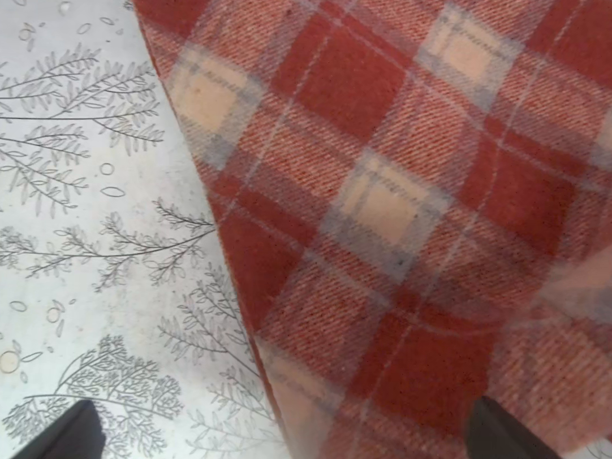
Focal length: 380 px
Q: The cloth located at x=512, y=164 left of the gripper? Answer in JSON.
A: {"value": false}
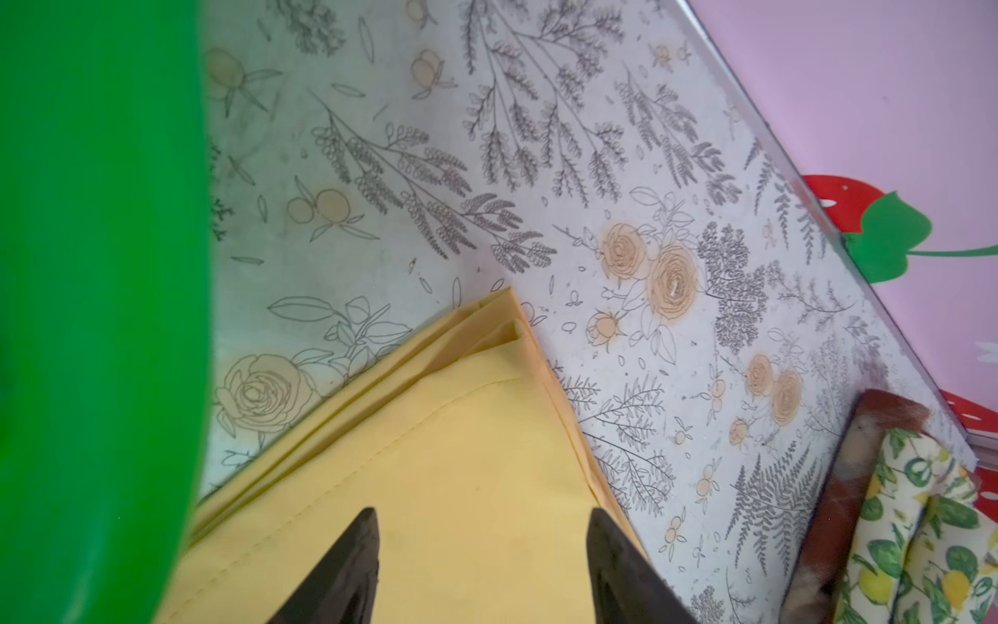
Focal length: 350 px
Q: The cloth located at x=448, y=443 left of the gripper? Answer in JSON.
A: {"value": true}
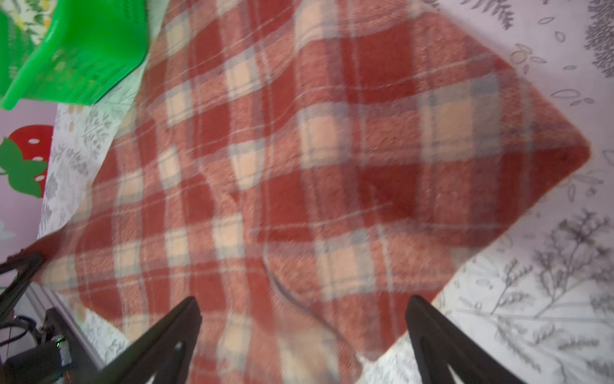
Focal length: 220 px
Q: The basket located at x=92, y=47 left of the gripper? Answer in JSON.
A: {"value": true}
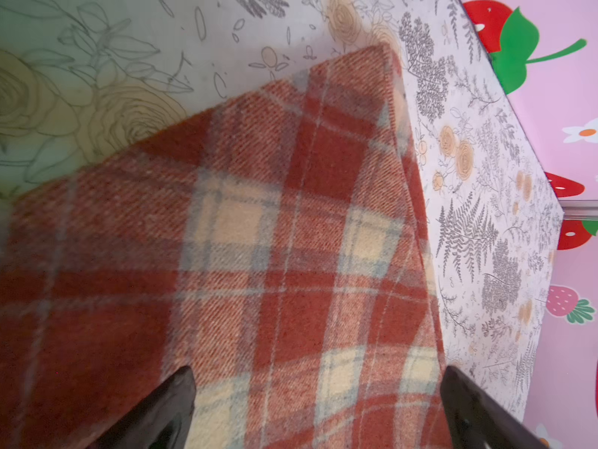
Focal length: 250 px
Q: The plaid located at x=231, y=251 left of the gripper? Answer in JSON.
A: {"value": true}
